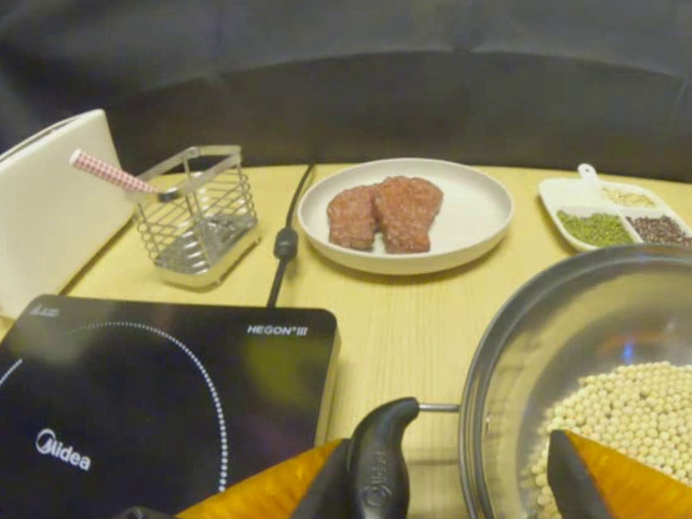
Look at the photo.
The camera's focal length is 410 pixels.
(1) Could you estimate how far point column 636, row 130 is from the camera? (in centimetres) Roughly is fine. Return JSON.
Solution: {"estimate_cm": 43}
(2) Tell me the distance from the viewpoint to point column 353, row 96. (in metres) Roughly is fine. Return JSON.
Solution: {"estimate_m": 0.50}
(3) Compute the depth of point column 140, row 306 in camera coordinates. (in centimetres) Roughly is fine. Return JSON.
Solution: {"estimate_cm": 25}
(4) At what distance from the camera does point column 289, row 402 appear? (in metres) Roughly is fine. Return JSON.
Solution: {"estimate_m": 0.18}
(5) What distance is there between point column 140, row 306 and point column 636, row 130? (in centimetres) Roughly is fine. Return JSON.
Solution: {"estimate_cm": 62}
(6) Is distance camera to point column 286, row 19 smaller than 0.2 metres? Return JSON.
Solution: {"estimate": false}
